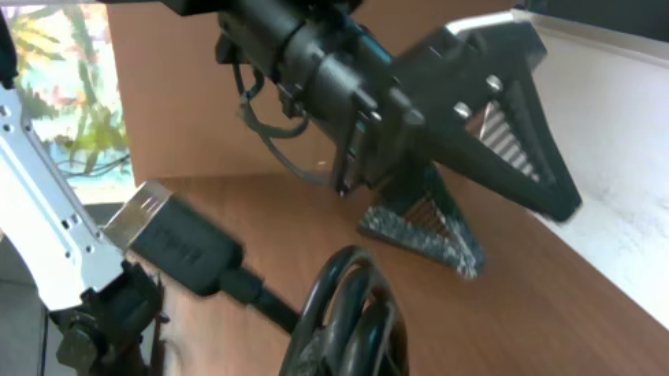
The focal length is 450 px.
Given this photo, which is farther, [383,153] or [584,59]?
[584,59]

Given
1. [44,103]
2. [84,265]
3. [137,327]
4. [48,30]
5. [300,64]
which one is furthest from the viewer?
[44,103]

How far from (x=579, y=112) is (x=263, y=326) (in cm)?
68.6

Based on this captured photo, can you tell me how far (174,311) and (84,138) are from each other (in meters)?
2.225

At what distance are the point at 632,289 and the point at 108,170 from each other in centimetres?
258.6

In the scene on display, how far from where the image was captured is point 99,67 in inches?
91.27

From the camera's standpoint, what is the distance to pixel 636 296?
71.2cm

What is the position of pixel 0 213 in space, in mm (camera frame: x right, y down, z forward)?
(-279, 22, 379)

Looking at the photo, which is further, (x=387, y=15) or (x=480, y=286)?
(x=387, y=15)

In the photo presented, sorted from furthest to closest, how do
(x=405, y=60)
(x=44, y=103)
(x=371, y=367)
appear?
(x=44, y=103)
(x=405, y=60)
(x=371, y=367)

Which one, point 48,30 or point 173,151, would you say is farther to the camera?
point 48,30

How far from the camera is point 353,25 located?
228 mm

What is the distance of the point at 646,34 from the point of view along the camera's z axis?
75.1cm

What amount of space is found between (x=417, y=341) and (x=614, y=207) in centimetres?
43.5

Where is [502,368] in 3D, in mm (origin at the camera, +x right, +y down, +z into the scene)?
(225, 241, 578)

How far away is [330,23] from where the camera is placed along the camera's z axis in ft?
0.741

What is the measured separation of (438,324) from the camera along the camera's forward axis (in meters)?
0.643

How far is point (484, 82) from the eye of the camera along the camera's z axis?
7.08 inches

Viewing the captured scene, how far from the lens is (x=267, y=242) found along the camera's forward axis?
2.617ft

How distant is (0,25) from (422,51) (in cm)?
36.2

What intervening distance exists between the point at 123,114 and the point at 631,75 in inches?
36.57

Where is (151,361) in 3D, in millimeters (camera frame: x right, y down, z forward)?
(-221, 210, 540)

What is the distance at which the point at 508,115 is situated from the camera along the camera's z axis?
18.6 centimetres
